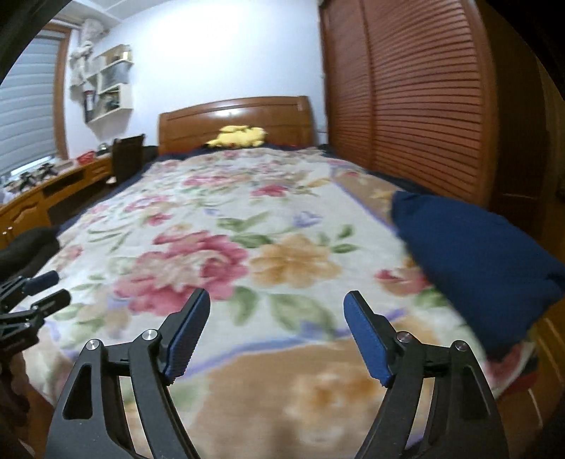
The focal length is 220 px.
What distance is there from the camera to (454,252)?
213mm

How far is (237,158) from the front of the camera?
148.9cm

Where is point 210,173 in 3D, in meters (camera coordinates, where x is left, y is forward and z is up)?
(0.376, 1.181, 0.349)

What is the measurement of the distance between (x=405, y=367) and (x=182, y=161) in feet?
5.901

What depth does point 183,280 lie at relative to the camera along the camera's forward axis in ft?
1.110

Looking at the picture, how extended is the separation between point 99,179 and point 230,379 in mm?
2003

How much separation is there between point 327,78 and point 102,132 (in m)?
2.366

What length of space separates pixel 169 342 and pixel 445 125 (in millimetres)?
754

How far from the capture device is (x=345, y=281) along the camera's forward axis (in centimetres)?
31.4

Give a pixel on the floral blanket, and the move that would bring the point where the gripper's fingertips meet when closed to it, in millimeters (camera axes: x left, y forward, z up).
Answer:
[247,219], offset (73, 417, 73)

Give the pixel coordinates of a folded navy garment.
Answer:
(480, 247)

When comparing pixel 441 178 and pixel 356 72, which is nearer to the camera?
pixel 441 178

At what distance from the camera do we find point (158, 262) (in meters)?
0.397

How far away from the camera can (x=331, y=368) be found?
18.0 centimetres

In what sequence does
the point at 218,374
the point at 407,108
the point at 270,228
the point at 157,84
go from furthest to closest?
the point at 157,84, the point at 407,108, the point at 270,228, the point at 218,374

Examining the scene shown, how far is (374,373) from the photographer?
0.067 m

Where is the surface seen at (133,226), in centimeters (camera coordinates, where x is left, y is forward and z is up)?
(44.4, 57.1, 2.4)

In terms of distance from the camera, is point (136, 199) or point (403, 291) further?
point (136, 199)

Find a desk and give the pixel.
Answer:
[46, 191]

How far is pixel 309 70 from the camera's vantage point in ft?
5.350
